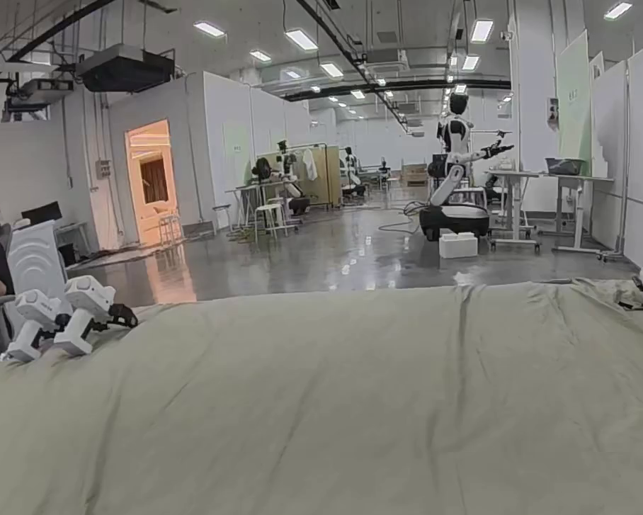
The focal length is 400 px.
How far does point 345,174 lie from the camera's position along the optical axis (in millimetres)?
6871

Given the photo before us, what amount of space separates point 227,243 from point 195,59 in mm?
3932

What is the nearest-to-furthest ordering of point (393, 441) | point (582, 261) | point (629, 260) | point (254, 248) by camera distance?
1. point (393, 441)
2. point (629, 260)
3. point (582, 261)
4. point (254, 248)

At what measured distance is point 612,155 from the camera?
9.748 ft

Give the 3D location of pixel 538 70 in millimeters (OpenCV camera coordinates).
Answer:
(2855, -2872, 4930)

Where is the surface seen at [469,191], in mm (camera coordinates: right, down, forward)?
(1572, -775, 4240)

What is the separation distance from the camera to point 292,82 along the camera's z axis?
7.39 meters

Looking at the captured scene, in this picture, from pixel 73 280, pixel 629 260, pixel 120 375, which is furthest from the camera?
pixel 629 260

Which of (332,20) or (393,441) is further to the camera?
(332,20)

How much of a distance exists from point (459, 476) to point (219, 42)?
325.06 inches

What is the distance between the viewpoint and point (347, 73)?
7.23m

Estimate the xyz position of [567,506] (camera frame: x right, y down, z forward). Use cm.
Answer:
(21.5, 21.4, 25.9)

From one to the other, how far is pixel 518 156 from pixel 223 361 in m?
5.47

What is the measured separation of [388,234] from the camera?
4758 millimetres

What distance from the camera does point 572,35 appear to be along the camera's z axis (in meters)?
4.66

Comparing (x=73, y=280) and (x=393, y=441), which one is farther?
(x=73, y=280)

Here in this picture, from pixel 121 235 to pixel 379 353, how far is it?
787.9cm

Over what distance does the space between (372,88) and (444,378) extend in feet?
23.33

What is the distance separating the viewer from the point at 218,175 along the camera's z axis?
7.09 metres

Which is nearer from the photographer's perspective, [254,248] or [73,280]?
[73,280]

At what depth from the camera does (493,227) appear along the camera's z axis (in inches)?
163.81

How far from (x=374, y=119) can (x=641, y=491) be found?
720.1cm

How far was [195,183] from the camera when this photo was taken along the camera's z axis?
713.9cm
